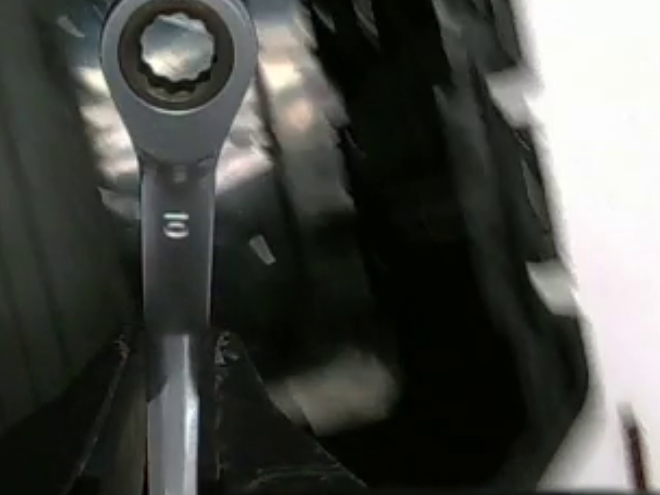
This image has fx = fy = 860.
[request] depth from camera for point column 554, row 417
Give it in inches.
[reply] 10.8
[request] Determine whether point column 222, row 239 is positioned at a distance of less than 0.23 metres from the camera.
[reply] No.
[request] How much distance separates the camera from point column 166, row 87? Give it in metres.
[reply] 0.126
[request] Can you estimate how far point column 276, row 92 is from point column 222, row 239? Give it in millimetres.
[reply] 65
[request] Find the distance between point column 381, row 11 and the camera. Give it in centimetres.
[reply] 29.0
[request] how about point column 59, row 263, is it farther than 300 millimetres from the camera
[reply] No.
